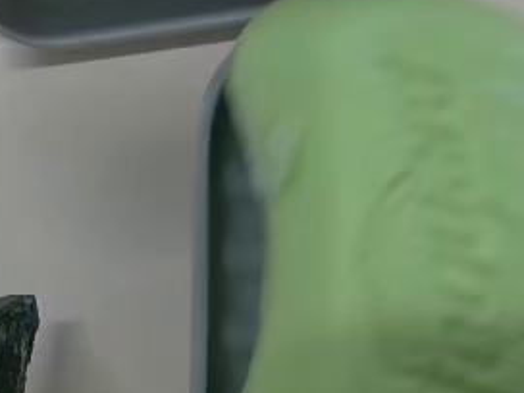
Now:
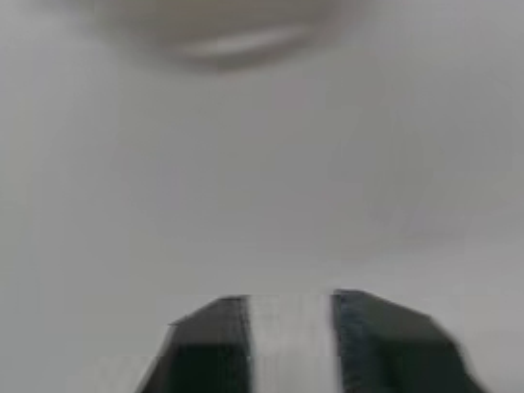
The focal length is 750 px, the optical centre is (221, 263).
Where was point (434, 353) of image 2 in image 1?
on the gripper
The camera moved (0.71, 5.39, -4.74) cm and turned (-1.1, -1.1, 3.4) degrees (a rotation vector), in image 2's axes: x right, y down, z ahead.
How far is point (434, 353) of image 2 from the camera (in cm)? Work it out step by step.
Same point in image 1: it moves with the camera, so can't triangulate
Depth ~ 7.2 cm
